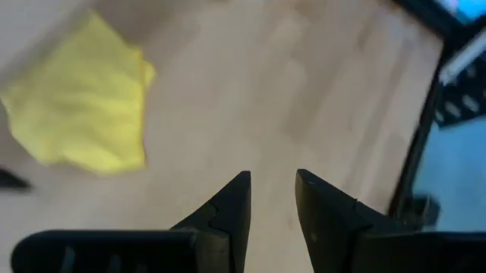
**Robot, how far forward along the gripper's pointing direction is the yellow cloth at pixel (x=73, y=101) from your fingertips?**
187 millimeters

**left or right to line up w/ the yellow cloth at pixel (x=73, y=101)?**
left

